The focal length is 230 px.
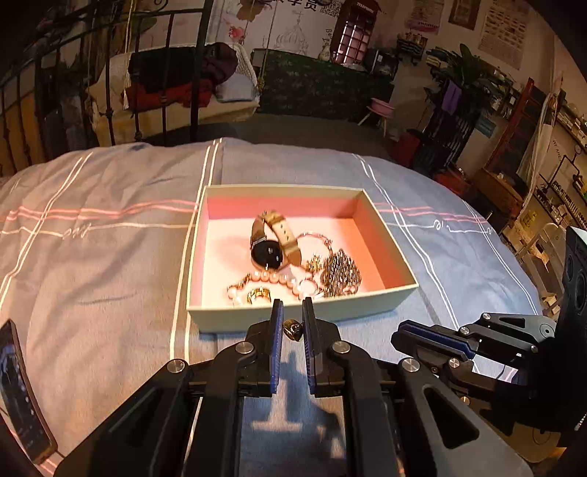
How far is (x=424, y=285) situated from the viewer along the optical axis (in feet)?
0.839

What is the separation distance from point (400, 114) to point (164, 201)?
10.719 feet

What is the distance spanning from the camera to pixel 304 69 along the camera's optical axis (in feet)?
6.000

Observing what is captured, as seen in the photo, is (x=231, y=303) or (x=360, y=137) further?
(x=360, y=137)

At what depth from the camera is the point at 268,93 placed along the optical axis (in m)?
1.914

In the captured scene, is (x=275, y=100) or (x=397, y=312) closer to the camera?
(x=397, y=312)

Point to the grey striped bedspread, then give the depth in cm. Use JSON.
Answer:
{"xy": [103, 257], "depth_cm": 19.2}

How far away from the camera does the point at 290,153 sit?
0.419 m

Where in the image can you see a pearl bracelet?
(272, 281)

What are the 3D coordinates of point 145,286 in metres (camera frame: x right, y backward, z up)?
(-0.148, -0.188, -0.040)

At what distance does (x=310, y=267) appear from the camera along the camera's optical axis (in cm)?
23.9

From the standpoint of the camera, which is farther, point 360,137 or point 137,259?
point 360,137

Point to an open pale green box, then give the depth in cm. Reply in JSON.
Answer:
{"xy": [244, 319], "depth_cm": 16.3}

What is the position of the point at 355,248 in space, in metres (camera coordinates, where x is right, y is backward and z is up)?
(0.077, -0.273, -0.001)

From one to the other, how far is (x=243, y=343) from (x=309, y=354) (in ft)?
0.086

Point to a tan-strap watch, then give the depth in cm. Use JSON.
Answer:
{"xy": [270, 242], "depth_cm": 24.3}

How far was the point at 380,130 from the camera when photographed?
8.291ft

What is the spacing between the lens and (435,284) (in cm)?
26.0

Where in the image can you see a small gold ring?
(294, 328)

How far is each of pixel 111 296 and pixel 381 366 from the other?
0.772 feet

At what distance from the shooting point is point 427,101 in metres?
1.920

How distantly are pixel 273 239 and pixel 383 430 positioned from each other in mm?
232

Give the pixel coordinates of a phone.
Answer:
[20, 393]
